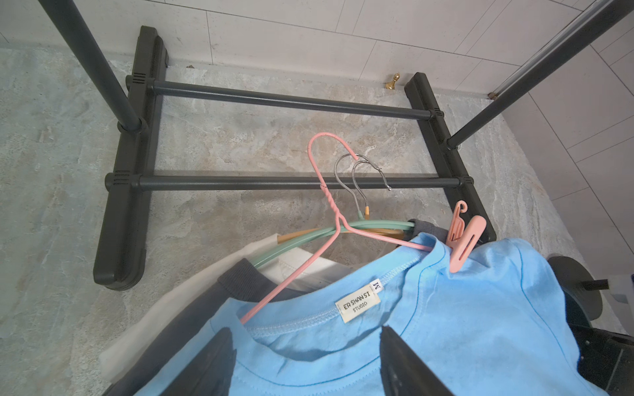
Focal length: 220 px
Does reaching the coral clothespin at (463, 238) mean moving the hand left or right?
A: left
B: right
B
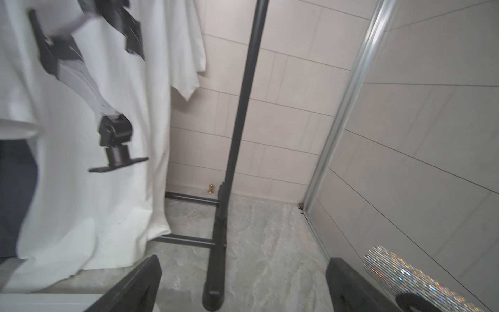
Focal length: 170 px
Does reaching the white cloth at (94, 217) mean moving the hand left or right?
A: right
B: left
B
